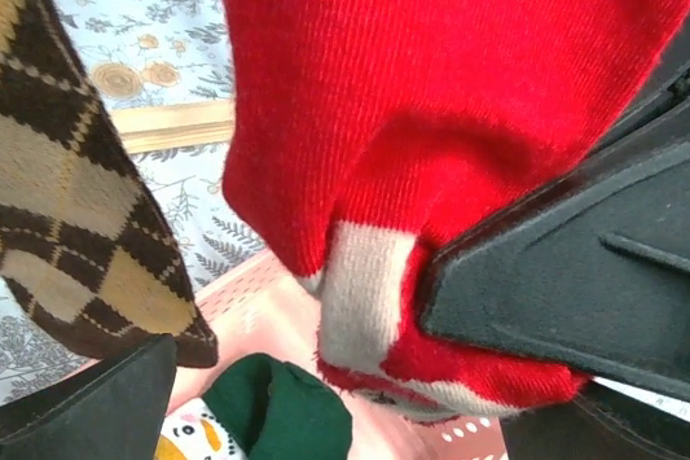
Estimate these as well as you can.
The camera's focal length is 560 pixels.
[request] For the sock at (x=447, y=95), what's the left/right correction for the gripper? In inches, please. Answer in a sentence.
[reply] The left/right gap between the gripper fingers and the sock at (x=447, y=95) measures 0.6 inches to the right.
